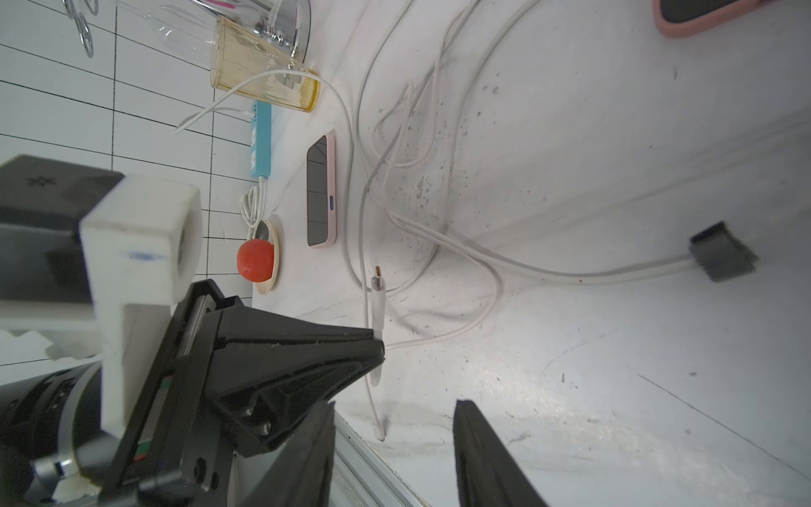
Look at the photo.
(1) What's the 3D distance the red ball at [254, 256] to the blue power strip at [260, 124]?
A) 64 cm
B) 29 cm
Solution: B) 29 cm
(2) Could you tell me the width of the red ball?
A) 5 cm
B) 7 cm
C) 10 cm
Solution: B) 7 cm
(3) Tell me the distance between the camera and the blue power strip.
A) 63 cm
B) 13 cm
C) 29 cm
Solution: A) 63 cm
